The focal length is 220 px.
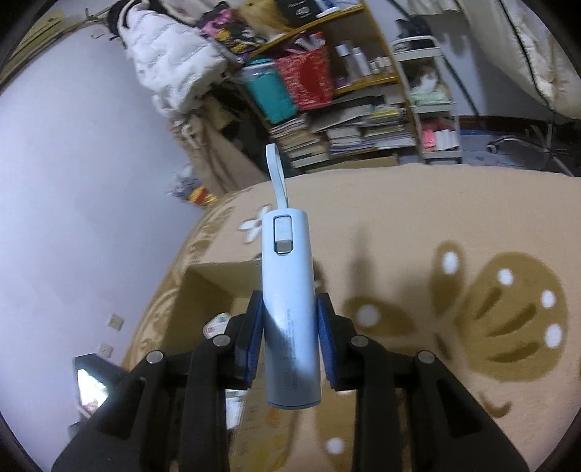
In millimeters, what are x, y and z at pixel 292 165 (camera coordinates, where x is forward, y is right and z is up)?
(1181, 17, 414)

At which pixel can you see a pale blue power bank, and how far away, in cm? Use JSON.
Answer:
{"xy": [289, 305], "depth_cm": 10.7}

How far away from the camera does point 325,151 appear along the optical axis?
3.439 ft

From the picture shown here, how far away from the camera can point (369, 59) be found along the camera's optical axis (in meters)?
0.683

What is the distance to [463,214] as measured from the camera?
0.779ft

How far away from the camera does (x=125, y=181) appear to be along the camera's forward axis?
0.989 m

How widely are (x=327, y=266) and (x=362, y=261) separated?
5.0 centimetres

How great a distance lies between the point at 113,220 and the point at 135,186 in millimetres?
236

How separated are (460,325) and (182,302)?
1.091 feet

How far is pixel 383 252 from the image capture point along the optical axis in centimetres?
27.6

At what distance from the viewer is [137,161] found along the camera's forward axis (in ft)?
3.366

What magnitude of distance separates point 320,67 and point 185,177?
36.72 inches

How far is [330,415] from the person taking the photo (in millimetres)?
189

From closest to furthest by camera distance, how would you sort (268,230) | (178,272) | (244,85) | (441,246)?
(268,230) < (441,246) < (178,272) < (244,85)

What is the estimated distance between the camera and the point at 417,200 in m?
0.292

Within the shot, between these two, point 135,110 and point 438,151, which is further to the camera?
point 135,110

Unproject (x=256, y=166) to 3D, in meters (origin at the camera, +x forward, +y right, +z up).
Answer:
(1.174, -0.181, 0.413)

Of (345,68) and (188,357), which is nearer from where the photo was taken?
(188,357)
